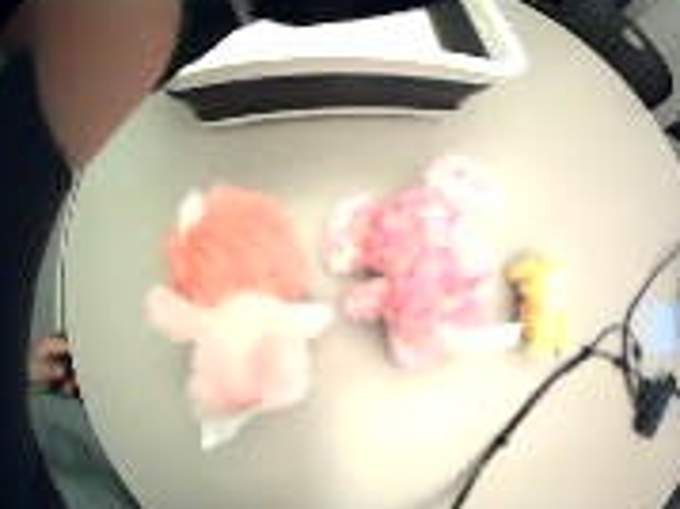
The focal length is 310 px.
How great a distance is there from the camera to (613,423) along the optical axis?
240 mm

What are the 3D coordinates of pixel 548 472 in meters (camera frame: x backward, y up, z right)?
(-0.230, -0.248, 0.208)

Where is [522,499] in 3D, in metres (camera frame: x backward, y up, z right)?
(-0.223, -0.269, 0.171)

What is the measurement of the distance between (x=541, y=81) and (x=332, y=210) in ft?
1.333

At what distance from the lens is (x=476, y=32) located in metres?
0.266

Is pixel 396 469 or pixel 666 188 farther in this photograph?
pixel 666 188

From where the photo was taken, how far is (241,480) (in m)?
0.228

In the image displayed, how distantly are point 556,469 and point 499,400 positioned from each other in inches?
4.92

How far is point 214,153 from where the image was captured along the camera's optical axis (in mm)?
304

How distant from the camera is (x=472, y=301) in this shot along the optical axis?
0.696 ft

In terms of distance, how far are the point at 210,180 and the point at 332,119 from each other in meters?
0.142

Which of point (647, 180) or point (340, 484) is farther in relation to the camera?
point (647, 180)

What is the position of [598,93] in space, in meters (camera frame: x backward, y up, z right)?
(-0.390, 0.319, 0.465)

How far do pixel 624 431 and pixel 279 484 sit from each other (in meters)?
0.415

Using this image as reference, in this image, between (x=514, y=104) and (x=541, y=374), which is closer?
(x=541, y=374)

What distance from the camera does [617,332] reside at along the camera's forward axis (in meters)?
0.272

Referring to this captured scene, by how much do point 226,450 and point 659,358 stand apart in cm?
55.4

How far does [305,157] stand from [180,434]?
11.40 inches

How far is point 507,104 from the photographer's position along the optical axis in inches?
13.85

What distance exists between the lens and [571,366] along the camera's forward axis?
25.4 centimetres

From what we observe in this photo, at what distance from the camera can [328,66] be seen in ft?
0.724
